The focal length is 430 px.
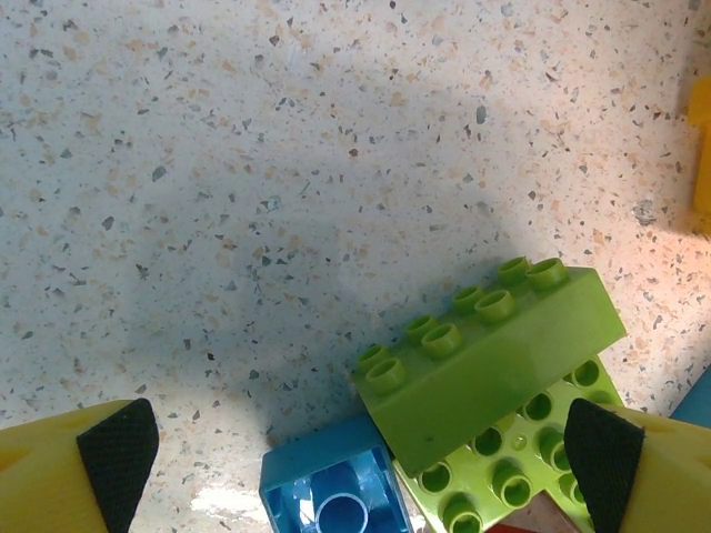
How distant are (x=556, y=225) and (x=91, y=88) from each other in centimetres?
14.0

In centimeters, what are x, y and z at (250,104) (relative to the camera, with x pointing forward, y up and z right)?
(12.1, 4.5, -2.9)

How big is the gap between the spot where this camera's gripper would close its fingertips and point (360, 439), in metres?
0.019

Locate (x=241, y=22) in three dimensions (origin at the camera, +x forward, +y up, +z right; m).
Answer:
(0.120, 0.068, -0.032)

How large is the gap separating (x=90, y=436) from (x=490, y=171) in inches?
4.71

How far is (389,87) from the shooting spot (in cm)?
12.7

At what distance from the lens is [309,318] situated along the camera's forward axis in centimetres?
12.4

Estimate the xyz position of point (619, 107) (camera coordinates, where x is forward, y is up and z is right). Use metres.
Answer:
(0.138, 0.051, 0.085)

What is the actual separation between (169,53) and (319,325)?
0.086 m

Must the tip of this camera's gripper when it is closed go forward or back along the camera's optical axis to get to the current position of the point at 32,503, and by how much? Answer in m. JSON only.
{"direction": "back", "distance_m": 0.032}

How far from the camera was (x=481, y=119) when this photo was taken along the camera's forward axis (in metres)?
0.131

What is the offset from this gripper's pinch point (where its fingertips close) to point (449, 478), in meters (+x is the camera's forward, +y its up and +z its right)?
(0.014, -0.019, 0.022)

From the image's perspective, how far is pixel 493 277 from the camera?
0.435ft

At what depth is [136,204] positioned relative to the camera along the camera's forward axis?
0.116 metres

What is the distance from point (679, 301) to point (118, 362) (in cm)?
17.5

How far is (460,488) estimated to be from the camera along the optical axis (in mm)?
111

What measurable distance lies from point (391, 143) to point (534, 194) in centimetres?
4.8

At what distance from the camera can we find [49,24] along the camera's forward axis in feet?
0.368

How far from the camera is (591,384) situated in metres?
0.113

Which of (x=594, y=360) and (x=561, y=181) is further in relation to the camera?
(x=561, y=181)

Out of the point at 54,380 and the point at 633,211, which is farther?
the point at 633,211

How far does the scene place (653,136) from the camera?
0.141 m

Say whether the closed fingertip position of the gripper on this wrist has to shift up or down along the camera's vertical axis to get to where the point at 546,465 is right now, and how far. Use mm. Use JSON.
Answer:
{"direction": "down", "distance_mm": 20}

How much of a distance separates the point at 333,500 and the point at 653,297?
0.120 meters
